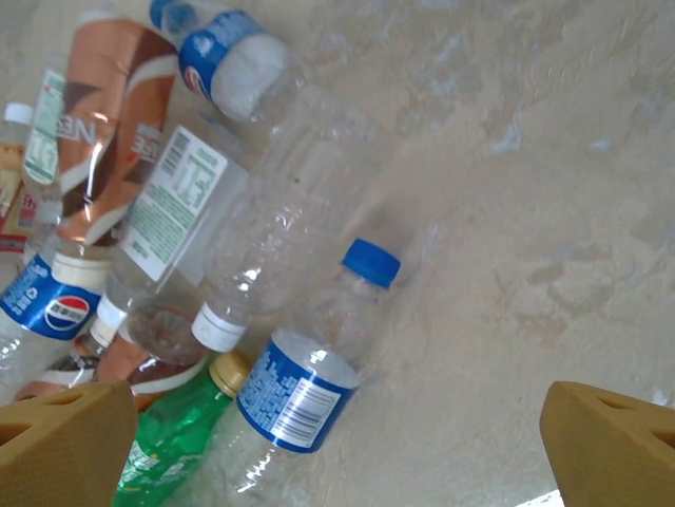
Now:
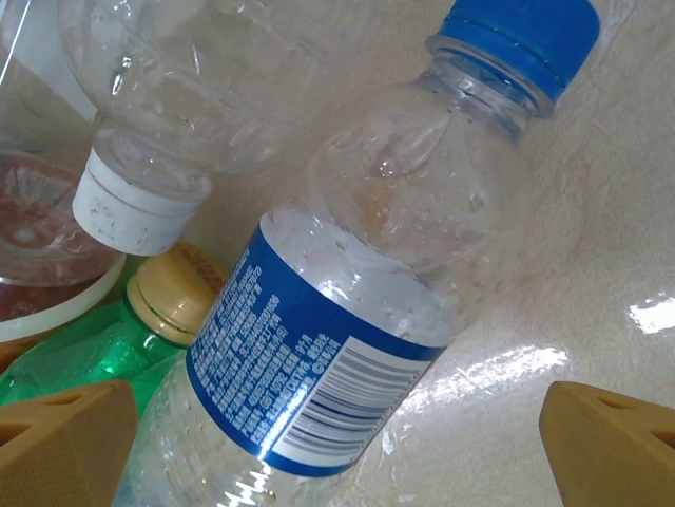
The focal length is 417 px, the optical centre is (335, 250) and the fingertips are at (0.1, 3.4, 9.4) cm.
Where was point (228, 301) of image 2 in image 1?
[256, 367]
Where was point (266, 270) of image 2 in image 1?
[272, 352]
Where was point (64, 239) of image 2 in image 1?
[181, 344]
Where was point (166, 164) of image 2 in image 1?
[234, 310]
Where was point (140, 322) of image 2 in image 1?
[215, 386]
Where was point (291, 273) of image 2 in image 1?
[281, 353]
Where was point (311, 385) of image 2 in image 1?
[287, 399]
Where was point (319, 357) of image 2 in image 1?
[289, 387]
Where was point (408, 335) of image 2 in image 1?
[329, 380]
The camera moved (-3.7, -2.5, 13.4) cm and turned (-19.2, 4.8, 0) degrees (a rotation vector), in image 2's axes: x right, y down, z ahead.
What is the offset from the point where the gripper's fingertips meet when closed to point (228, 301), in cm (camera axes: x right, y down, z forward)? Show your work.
Same point in image 1: (256, 367)
Lens distortion: small
Without the rotation = (256, 367) rotated by (19.2, -4.8, 0) degrees = (222, 225)
Parallax in y = 225 - 301 = -76 px
Pixels from centre = 225 - 250 = -25 px
Depth = (focal length * move down - pixels from centre * move ahead) / parallax = (417 * (-2.5) - (-25) * 13.4) / (-76) = (-1042.5 - (-335)) / (-76) = -707.5 / (-76) = 9.3 cm
Right of the camera = (x - centre x) * depth / focal length = (228 - 335) * 9.3 / 417 = -2.4 cm
Down from the camera = (y - centre y) * depth / focal length = (301 - 250) * 9.3 / 417 = 1.1 cm
Offset = (right, down, depth) - fingertips = (-2.4, 1.1, 9.3) - (0.1, 3.4, 9.4) = (-2.5, -2.3, -0.1) cm
Would the fingertips close on that exact spot? no
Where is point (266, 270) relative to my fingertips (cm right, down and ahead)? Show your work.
Same point in image 1: (272, 352)
Lens distortion: small
Without the rotation = (272, 352) rotated by (19.2, -4.8, 0) degrees = (237, 211)
Parallax in y = 211 - 270 = -59 px
Pixels from centre = 211 - 250 = -39 px
Depth = (focal length * move down - pixels from centre * move ahead) / parallax = (417 * (-2.5) - (-39) * 13.4) / (-59) = (-1042.5 - (-522.6)) / (-59) = -519.9 / (-59) = 8.8 cm
Right of the camera = (x - centre x) * depth / focal length = (266 - 335) * 8.8 / 417 = -1.5 cm
Down from the camera = (y - centre y) * depth / focal length = (270 - 250) * 8.8 / 417 = 0.4 cm
Offset = (right, down, depth) - fingertips = (-1.5, 0.4, 8.8) - (0.1, 3.4, 9.4) = (-1.6, -3.0, -0.6) cm
Would the fingertips close on that exact spot? no
